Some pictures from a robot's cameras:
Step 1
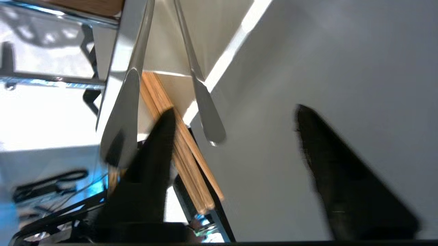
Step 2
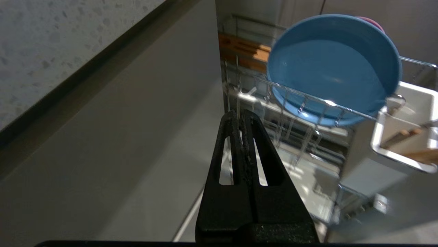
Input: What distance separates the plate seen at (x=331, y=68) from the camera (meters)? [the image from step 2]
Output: approximately 0.406 metres
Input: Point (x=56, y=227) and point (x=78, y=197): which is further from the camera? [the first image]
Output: point (x=78, y=197)
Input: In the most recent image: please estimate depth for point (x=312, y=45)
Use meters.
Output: approximately 0.398 metres
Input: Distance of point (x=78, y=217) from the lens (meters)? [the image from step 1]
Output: approximately 0.381 metres
